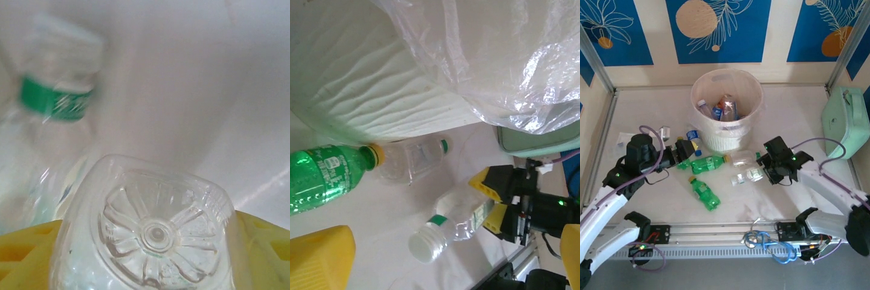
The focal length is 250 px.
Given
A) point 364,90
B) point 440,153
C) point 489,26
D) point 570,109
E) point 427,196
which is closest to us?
point 489,26

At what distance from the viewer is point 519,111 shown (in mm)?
166

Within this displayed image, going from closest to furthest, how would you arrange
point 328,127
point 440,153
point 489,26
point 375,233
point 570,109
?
point 489,26 < point 570,109 < point 328,127 < point 375,233 < point 440,153

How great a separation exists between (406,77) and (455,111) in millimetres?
51

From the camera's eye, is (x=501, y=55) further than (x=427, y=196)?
No

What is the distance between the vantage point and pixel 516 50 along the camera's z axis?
0.405 ft

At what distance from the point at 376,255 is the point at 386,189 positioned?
3.50 inches

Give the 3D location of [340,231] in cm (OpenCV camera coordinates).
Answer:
(-3.3, 3.0, 8.8)

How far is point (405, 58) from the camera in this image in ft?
0.561

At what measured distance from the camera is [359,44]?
0.182m

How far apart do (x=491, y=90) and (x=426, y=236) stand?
206 millimetres

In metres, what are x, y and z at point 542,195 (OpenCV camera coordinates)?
(0.154, 0.072, 0.342)

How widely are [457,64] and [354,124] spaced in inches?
6.33

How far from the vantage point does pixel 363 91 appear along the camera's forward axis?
0.703ft

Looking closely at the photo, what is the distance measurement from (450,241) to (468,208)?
5.1cm

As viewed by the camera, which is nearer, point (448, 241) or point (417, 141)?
point (448, 241)

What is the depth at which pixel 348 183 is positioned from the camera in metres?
0.262

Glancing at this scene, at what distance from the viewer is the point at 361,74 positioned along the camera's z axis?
0.657 feet

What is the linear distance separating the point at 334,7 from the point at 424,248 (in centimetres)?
25.3

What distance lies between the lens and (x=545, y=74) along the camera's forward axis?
131 millimetres

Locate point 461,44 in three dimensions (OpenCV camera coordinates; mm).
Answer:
(14, -53, 130)

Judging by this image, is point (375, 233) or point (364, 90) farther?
point (375, 233)

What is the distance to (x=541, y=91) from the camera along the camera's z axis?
0.464 ft
